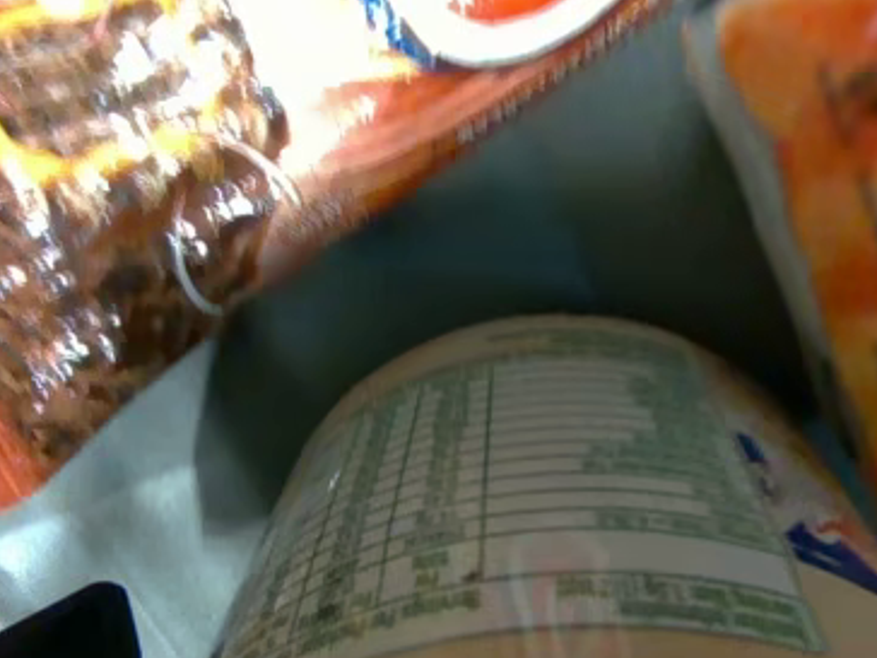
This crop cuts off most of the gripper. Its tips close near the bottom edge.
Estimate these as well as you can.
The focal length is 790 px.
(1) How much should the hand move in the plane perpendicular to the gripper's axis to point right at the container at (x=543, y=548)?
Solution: Right 4 mm, up 33 mm
